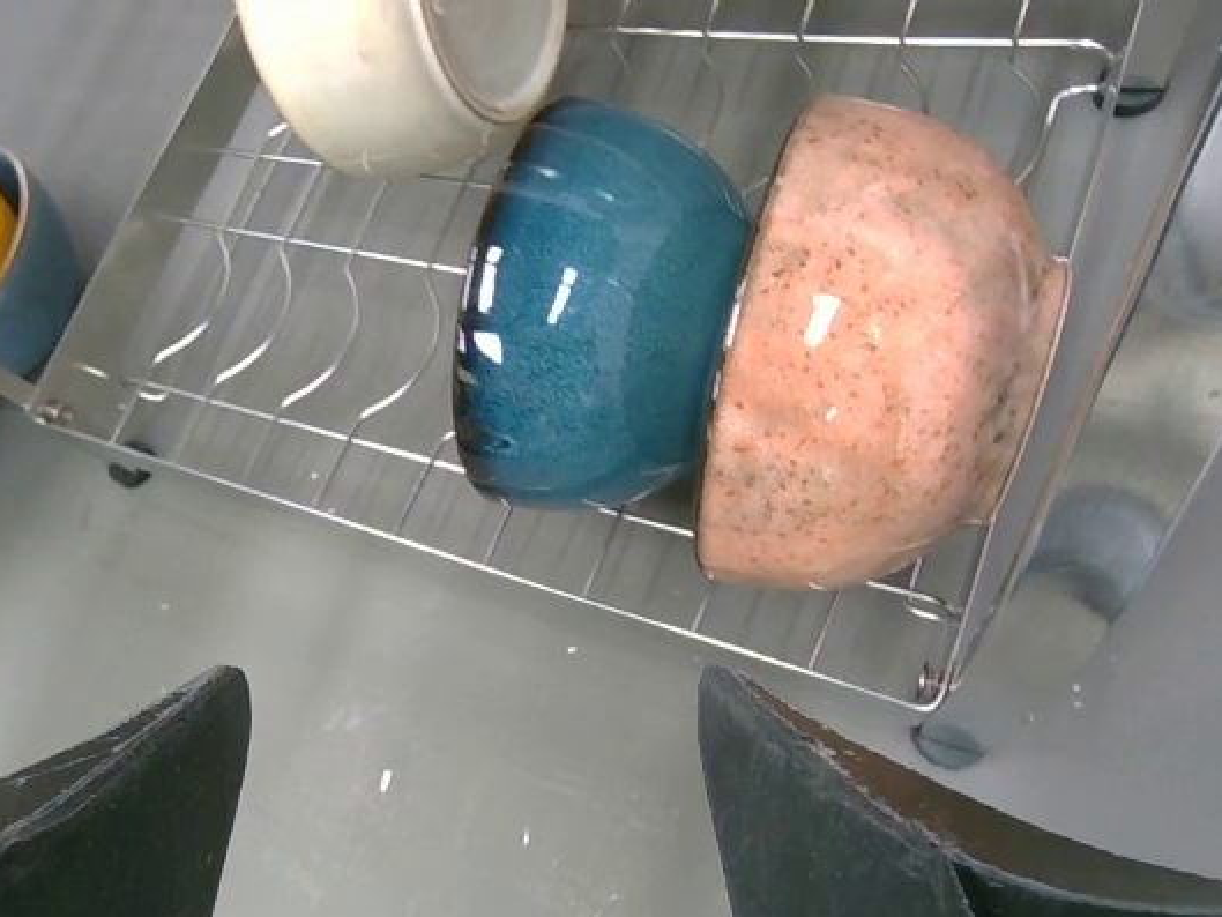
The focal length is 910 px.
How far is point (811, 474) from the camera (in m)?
0.197
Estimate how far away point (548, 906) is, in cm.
32.2
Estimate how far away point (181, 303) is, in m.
0.475
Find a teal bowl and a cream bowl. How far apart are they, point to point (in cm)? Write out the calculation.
Teal bowl: at (599, 301), depth ≈ 22.3 cm
Cream bowl: at (403, 70), depth ≈ 30.1 cm
Gap across the image ≈ 11.5 cm
Depth gap = 30.1 − 22.3 = 7.8 cm
Total distance = √(gap across the image² + depth gap²) = √(11.5² + 7.8²) = 13.9 cm
